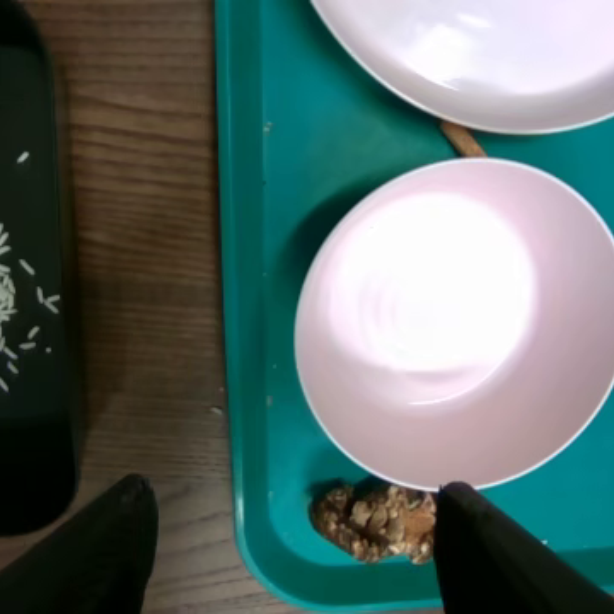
the white bowl at (x=461, y=333) distance along gripper axis: 5.0 inches.
the white bowl at (x=461, y=333) left-right offset: 2.6 inches right.
